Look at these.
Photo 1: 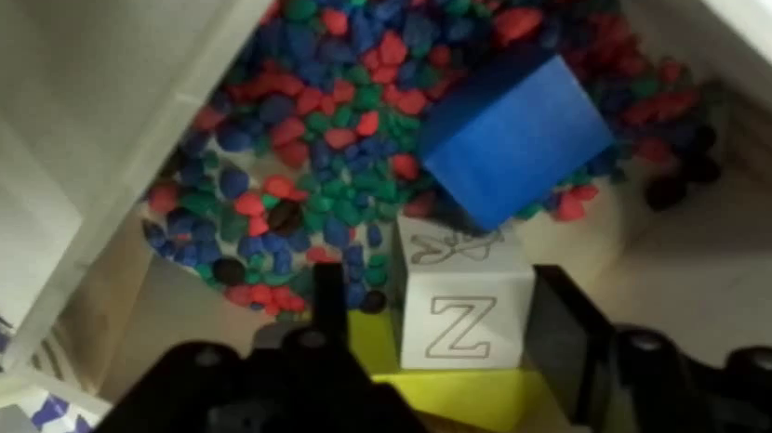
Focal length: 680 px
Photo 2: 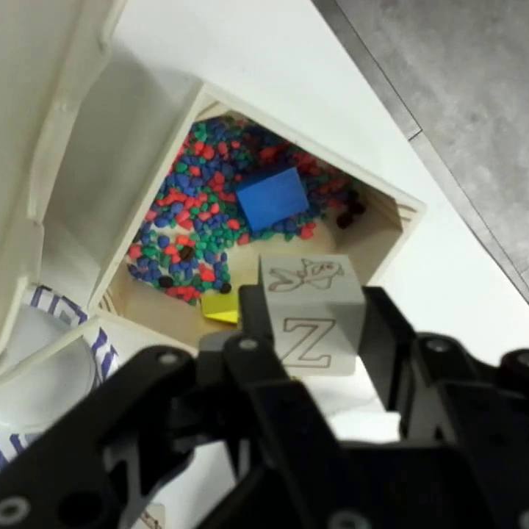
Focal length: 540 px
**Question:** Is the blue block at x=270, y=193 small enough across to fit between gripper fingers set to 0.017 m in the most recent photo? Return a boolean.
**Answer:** false

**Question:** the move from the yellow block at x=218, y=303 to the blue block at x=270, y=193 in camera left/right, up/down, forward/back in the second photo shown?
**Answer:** right: 0.029 m, up: 0.065 m, back: 0.031 m

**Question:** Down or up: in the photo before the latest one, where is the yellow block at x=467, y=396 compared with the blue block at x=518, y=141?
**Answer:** down

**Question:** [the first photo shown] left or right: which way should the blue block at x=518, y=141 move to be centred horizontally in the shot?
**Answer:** left

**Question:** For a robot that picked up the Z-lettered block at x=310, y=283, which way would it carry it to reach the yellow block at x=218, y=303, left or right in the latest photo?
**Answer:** left

